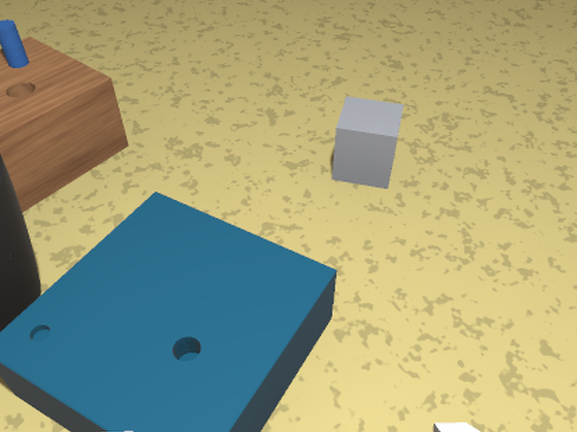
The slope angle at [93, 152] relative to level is 90 deg.
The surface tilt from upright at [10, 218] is 4 deg.
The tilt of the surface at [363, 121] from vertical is 90 deg.
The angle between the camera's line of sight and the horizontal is 45 deg.
